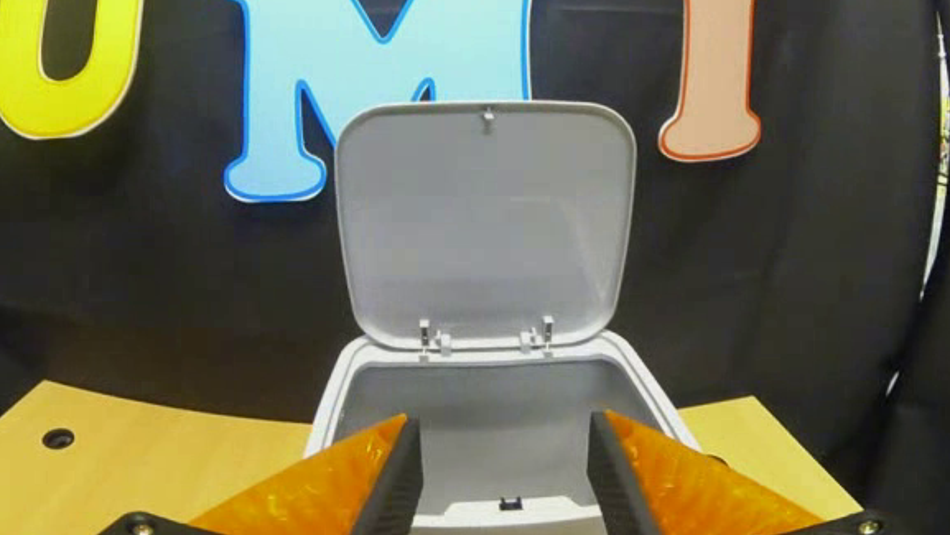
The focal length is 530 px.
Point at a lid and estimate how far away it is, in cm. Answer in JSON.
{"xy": [486, 185], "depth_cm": 32.7}
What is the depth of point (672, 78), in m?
0.543
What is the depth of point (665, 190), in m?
0.581
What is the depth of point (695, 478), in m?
0.097
